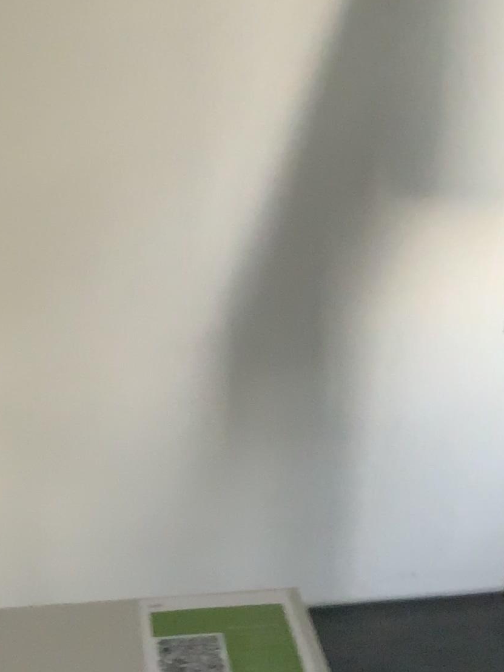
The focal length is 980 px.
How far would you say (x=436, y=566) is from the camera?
2583mm

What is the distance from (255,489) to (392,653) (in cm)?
51

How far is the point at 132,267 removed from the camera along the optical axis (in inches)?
82.4

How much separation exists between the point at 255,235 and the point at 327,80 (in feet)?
1.17

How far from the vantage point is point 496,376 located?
2413 mm

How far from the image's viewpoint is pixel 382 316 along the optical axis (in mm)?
2276

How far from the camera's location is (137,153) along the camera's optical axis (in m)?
2.00

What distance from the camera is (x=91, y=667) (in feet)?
3.99

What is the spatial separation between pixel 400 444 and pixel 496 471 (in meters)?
0.28

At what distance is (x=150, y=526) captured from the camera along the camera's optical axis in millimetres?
2333

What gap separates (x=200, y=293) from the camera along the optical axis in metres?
2.15

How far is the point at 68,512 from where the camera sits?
226 cm

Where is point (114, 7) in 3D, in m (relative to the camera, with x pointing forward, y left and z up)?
(1.89, 0.27, 0.64)

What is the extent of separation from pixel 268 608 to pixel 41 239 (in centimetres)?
100

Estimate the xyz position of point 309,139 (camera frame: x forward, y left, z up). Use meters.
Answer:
(2.08, -0.12, 0.42)

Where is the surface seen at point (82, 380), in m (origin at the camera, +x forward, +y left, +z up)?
(2.16, 0.38, -0.10)
